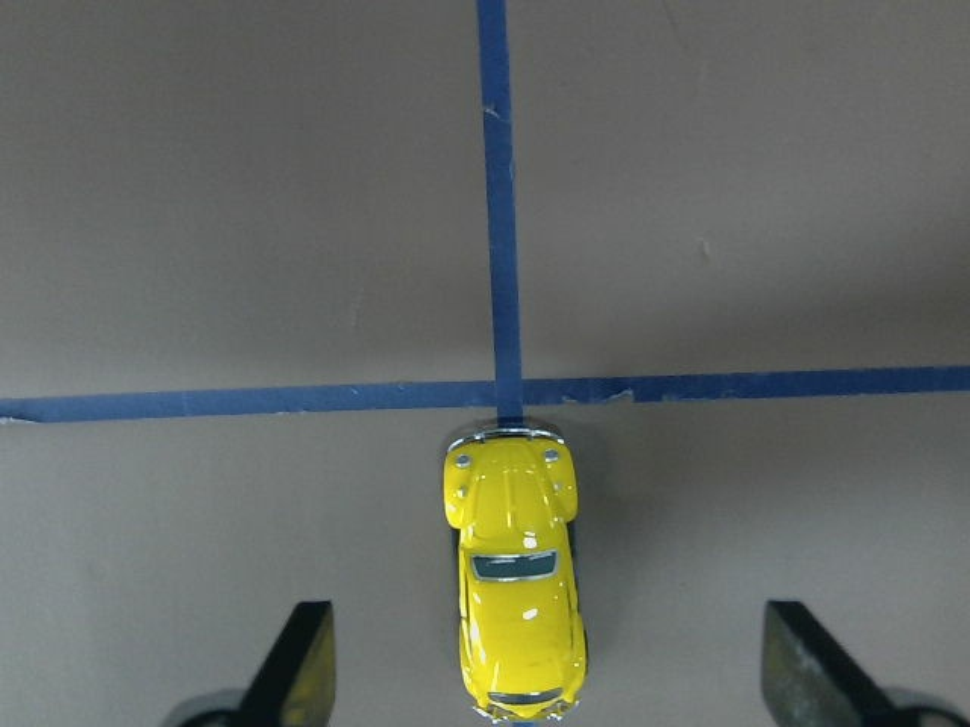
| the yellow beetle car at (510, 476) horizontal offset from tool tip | Left by 0.6 cm |
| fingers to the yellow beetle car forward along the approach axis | 7.9 cm |
